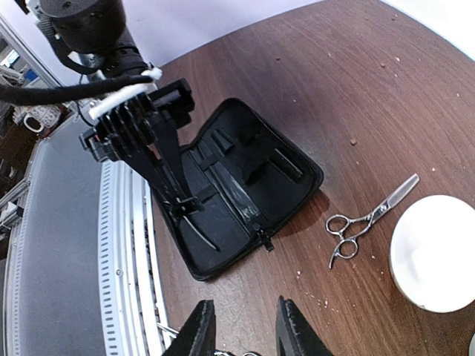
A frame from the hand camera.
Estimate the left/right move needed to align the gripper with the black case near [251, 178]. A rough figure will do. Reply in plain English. Approximately 11 millimeters right.
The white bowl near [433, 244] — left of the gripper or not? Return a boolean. false
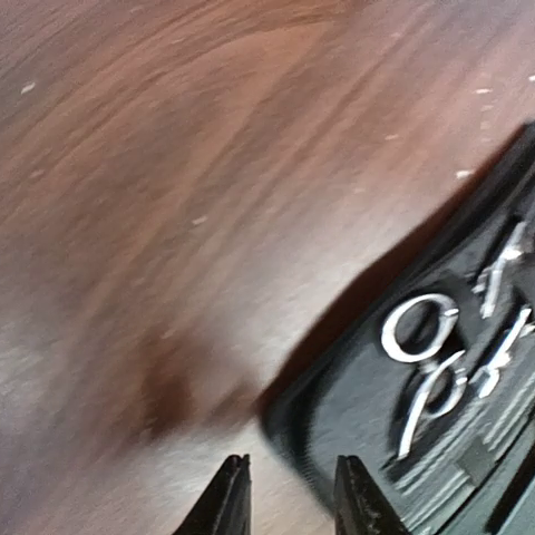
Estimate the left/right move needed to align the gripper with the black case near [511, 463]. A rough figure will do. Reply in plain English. Approximately 117 millimeters right.
